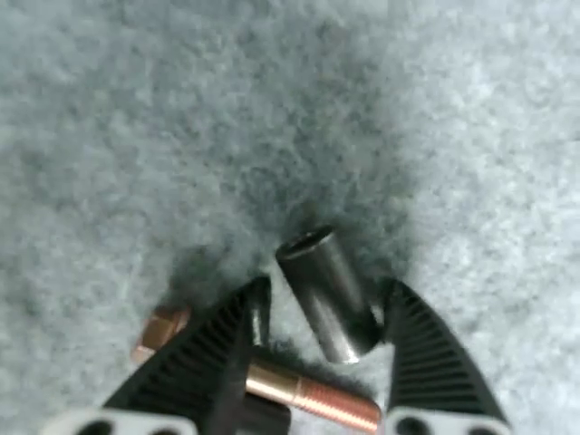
Camera-to-point (523,112) range, in cm? Number only.

12

Camera-to-sleeve seen at (327,294) range, in cm? Number only.

12

Camera-to-point (164,62) range, in cm? Number only.

12

Camera-to-point (157,283) range, in cm? Number only.

13

Camera-to-point (166,194) range, in cm? Number only.

12

Camera-to-point (140,78) range, in cm? Number only.

12

Please tell me the depth of point (426,165) as seen from the camera. Measure in cm. Number only.

12

In this picture, how far from the camera is point (125,79), in cm? Number only.

12

